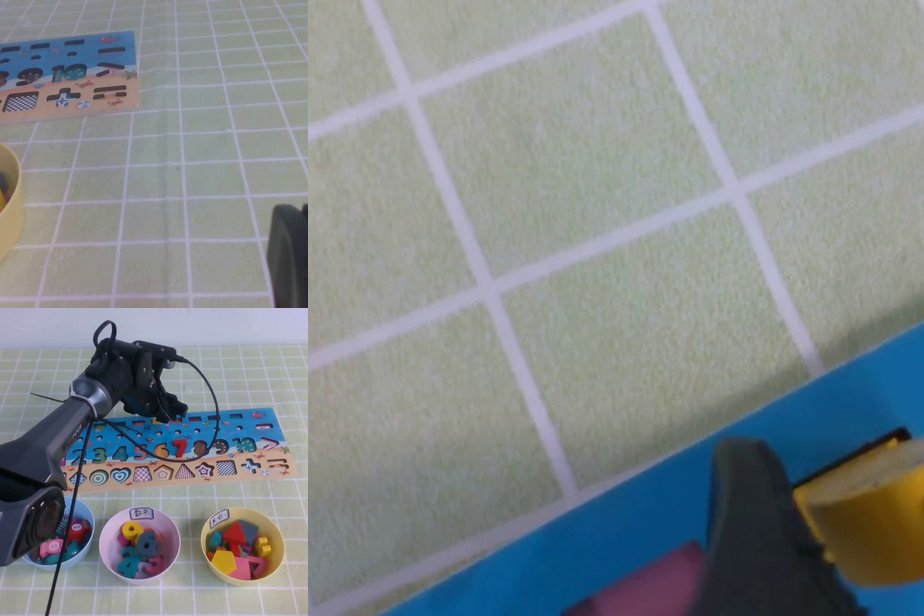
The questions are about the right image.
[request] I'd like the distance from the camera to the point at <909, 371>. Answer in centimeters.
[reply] Roughly 14.0 centimeters.
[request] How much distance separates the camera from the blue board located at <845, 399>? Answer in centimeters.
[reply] Roughly 13.9 centimeters.
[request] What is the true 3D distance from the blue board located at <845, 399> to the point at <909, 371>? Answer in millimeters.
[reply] Roughly 12 millimeters.
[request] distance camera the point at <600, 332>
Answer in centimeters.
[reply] Roughly 14.7 centimeters.
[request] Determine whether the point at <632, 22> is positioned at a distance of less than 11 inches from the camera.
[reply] Yep.
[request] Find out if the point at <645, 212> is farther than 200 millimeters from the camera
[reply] Nope.
